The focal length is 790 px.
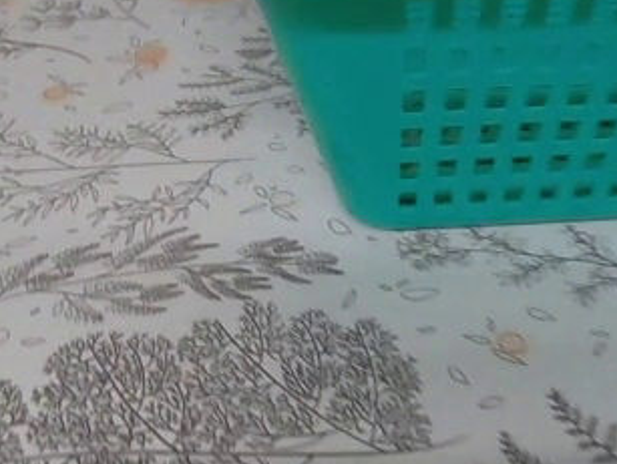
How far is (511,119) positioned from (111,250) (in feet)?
0.433

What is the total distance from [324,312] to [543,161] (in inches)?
3.03

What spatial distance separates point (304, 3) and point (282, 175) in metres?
0.109

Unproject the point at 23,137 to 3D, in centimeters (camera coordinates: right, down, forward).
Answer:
(-10.6, -3.4, 30.6)

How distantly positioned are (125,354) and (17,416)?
3.3 centimetres

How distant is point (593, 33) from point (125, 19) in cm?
24.2

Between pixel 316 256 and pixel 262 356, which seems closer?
pixel 262 356

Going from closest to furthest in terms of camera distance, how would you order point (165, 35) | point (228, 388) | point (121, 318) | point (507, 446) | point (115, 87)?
point (507, 446) → point (228, 388) → point (121, 318) → point (115, 87) → point (165, 35)

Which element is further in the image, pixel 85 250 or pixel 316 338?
pixel 85 250

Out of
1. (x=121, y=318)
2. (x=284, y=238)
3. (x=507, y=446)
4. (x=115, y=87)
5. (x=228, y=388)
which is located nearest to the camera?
(x=507, y=446)

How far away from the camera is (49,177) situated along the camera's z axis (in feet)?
0.943

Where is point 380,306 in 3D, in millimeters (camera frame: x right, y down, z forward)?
(22, 22, 232)

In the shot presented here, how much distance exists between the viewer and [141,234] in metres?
0.263

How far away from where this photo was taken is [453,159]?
0.737ft

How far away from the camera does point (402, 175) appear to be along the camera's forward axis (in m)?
0.229

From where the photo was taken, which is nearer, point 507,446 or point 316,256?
point 507,446

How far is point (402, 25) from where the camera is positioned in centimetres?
17.9

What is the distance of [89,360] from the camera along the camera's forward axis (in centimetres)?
22.4

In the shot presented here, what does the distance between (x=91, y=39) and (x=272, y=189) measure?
0.439 feet

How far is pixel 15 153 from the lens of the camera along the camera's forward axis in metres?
0.299

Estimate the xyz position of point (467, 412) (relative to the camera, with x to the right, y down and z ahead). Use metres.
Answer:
(0.042, 0.048, 0.202)

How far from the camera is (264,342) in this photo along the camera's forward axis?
0.737 feet

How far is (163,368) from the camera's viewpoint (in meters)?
0.221
